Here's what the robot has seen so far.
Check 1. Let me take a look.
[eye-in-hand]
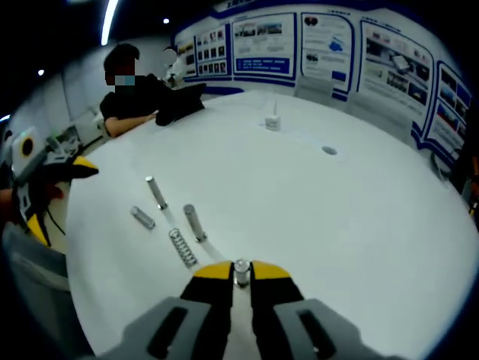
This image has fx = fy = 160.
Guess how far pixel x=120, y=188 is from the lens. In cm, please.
26.5
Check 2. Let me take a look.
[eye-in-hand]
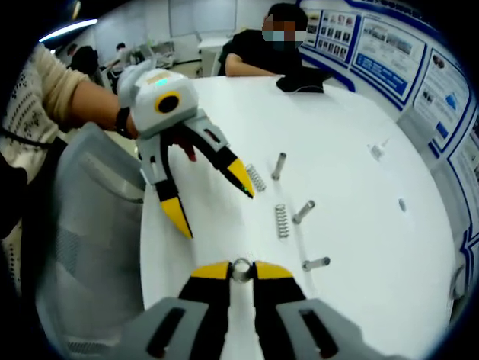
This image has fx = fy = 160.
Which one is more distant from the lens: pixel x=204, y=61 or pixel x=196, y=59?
pixel x=196, y=59
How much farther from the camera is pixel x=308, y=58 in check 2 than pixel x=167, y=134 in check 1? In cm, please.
213.2
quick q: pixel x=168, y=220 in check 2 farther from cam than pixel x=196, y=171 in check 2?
nope
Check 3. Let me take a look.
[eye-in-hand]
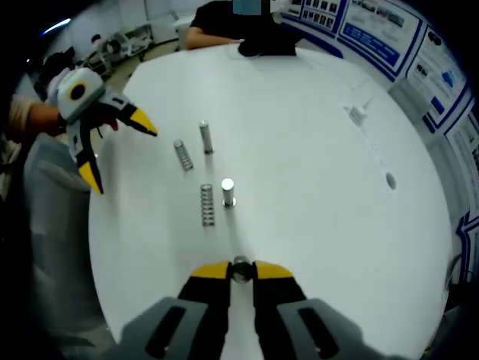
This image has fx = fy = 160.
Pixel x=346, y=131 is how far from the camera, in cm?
27.9
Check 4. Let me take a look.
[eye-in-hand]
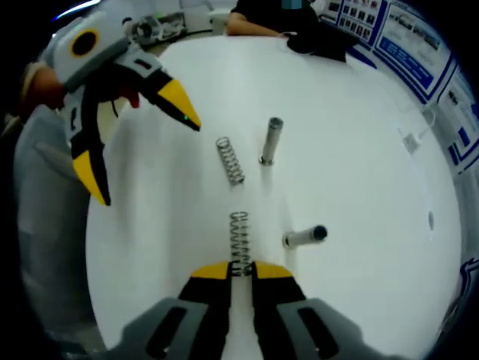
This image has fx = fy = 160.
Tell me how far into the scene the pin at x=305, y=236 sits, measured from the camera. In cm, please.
9.4
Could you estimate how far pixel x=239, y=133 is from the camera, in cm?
18.6
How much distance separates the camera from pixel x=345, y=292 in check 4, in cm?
10.9
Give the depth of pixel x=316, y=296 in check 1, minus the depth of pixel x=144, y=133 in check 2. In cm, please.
-3.0
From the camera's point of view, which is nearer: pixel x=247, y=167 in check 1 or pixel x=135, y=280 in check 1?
pixel x=135, y=280 in check 1
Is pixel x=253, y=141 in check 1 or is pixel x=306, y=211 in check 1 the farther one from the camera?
pixel x=253, y=141 in check 1
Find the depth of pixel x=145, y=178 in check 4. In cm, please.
16.1
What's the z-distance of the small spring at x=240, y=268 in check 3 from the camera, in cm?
11.1
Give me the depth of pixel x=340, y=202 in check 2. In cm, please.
25.8
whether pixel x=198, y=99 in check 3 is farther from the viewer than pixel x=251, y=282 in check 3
yep
